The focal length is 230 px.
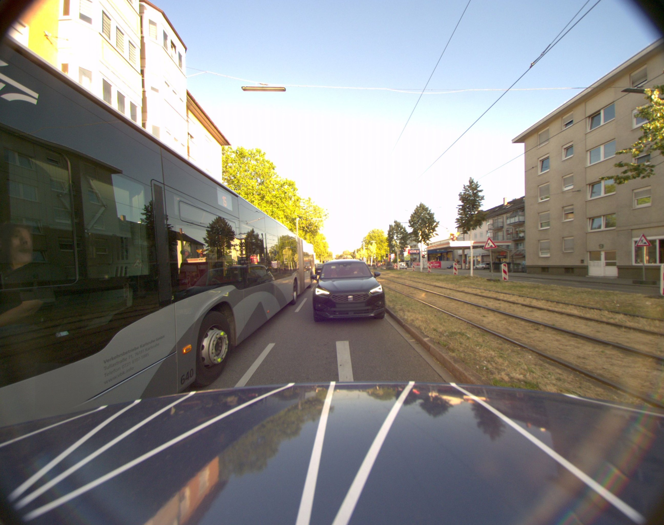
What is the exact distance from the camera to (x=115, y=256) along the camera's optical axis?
1.87 m

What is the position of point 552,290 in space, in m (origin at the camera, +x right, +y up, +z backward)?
(10.35, -1.21, -11.01)

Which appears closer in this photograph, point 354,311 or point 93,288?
point 93,288

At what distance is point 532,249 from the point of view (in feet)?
78.6

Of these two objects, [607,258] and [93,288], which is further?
[607,258]

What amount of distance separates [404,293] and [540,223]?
21367 millimetres

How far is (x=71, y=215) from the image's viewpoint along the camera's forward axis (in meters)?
1.60

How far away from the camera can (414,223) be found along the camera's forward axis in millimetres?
26756

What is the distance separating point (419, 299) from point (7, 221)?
33.4ft

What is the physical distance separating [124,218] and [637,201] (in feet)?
86.9

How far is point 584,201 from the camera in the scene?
19013 millimetres

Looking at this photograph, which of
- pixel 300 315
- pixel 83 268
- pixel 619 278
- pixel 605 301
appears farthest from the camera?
pixel 619 278

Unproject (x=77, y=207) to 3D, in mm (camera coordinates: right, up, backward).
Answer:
(-1762, 394, -1607)

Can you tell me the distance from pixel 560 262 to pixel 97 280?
29477 mm

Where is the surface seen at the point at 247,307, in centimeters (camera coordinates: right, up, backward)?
(-156, -76, -422)

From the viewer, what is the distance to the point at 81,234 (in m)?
1.57

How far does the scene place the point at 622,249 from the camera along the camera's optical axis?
16.5 metres

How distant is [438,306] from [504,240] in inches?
1773

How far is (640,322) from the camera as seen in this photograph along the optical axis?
227 inches

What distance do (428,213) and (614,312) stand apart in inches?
837

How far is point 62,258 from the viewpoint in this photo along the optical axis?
1488mm

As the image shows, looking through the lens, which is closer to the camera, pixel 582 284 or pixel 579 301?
pixel 579 301

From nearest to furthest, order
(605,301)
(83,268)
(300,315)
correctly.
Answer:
1. (83,268)
2. (300,315)
3. (605,301)
